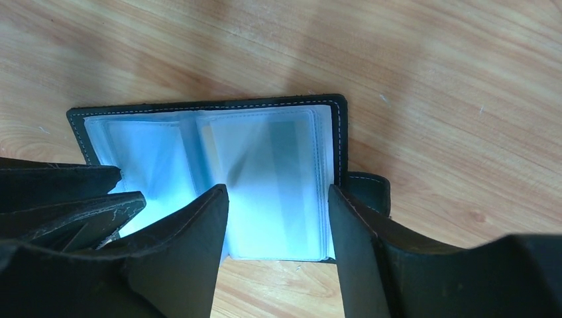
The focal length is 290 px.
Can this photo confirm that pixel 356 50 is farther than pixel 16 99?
No

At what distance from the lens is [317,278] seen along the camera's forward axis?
0.187 m

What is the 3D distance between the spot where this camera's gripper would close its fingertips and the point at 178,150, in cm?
5.2

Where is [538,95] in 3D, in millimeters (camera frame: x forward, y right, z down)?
(117, 108, -26)

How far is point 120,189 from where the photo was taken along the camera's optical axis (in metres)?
0.172

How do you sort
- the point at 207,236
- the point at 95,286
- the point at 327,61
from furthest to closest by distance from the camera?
the point at 327,61 > the point at 207,236 > the point at 95,286

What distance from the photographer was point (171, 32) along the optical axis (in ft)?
0.439

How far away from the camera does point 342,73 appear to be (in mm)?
128

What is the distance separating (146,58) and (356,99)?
10.6 cm

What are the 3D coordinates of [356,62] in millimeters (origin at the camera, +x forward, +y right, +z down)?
(124, 35, -42)

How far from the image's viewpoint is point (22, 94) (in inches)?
6.54

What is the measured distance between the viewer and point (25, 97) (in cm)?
16.7

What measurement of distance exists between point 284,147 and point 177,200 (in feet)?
0.234

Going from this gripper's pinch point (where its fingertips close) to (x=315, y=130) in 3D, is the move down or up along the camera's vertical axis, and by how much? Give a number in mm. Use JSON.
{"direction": "up", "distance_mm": 31}

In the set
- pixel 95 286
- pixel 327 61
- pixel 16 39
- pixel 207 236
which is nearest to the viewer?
pixel 95 286

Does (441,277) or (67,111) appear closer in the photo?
(441,277)

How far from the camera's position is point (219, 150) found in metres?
0.150

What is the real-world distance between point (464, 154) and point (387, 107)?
43 mm

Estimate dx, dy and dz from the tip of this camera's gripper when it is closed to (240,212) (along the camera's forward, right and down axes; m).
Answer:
(0.015, -0.016, 0.014)

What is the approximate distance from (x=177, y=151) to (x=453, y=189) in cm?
14.3

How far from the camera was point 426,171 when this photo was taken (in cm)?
14.0

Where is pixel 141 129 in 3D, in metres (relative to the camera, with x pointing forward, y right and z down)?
(0.151, -0.073, -0.015)

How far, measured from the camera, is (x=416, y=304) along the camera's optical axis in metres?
0.057

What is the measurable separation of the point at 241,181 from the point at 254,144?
0.023 m

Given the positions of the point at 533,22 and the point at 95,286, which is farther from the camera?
the point at 533,22

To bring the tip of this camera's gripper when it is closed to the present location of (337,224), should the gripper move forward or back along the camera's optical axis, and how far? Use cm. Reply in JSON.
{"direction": "back", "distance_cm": 3.0}

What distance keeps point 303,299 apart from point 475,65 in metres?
0.173
